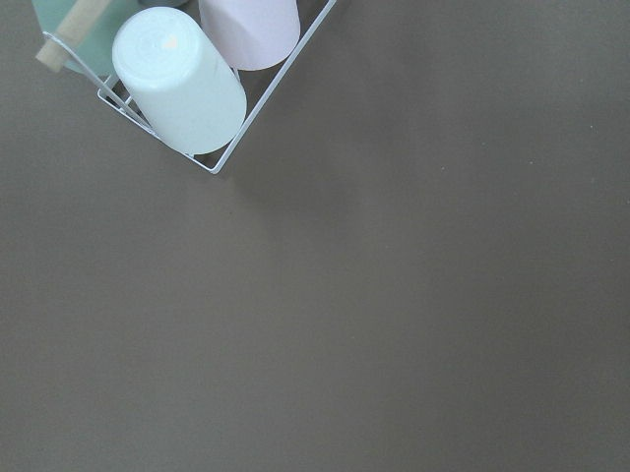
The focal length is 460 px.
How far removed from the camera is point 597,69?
1.451 ft

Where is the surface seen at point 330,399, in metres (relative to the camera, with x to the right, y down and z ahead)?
(0.013, 0.147, 0.418)

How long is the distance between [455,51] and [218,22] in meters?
0.241

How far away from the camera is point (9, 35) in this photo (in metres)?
0.442

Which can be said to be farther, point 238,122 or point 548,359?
point 548,359

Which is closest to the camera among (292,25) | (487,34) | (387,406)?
(292,25)

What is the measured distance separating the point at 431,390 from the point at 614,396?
0.555ft

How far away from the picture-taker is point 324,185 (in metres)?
0.433

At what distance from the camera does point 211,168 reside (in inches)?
17.04

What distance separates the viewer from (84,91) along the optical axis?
17.27 inches

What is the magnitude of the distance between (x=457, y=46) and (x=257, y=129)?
209 millimetres

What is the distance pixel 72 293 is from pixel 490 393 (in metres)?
0.396

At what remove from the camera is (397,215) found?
43.1 cm

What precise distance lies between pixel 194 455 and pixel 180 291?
0.488 ft

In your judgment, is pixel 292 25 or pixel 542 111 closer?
pixel 292 25

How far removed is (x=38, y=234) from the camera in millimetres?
428

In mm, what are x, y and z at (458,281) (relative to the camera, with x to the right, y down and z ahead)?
(133, 40, 426)

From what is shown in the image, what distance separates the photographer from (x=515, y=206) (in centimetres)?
43.2

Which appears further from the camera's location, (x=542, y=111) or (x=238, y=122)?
(x=542, y=111)

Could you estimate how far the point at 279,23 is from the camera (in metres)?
0.327

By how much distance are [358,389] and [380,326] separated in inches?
2.38

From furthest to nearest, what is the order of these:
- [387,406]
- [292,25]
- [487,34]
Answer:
[487,34], [387,406], [292,25]

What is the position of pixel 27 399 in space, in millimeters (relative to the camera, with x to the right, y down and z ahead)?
(-264, 147, 417)
